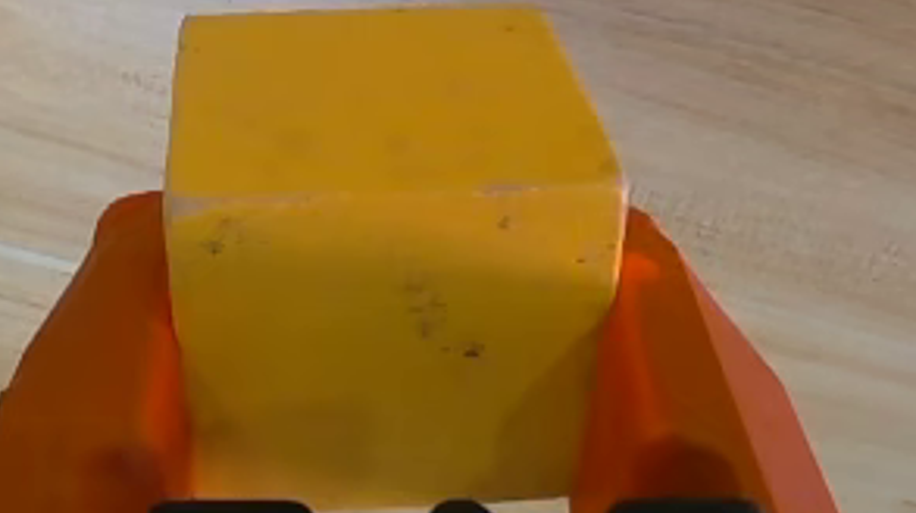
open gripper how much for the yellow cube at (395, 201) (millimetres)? Best guess: 44 mm.
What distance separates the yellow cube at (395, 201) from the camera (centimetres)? Close to 11.7 cm.
